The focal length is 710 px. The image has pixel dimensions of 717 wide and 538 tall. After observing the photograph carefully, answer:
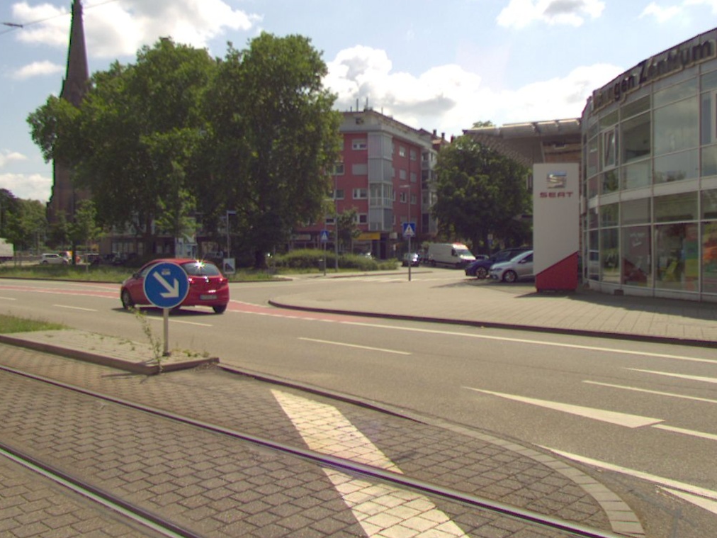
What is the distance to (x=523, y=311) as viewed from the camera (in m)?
16.9

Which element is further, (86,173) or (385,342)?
(86,173)

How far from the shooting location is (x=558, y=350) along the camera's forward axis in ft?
35.6

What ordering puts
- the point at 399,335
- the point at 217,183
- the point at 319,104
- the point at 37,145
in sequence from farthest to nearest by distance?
the point at 37,145 > the point at 217,183 > the point at 319,104 > the point at 399,335

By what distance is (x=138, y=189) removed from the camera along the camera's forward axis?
60.5 meters

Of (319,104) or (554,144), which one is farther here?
(319,104)

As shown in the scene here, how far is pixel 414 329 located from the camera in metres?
14.3

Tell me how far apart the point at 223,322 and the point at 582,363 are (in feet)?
28.2

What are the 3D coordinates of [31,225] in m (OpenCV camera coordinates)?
(-24.51, -3.15, 51.99)

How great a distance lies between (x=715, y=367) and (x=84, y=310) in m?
15.7

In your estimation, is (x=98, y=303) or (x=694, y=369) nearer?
(x=694, y=369)

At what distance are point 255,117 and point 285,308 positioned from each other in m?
35.8

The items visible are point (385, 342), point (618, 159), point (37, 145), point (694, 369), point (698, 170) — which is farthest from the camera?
point (37, 145)

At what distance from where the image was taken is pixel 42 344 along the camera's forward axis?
10.5 meters

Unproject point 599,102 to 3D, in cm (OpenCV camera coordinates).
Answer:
(868, -584, 2565)

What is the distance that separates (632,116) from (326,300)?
11970 mm

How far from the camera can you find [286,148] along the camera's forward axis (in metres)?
54.5

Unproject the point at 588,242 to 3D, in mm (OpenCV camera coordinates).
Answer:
(9095, -1045, 28396)

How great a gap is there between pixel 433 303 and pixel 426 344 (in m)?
9.20

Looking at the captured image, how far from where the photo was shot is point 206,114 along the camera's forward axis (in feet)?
174

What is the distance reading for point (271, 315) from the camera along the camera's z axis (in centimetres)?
1801

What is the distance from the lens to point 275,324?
49.5 ft

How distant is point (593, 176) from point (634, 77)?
6238 millimetres
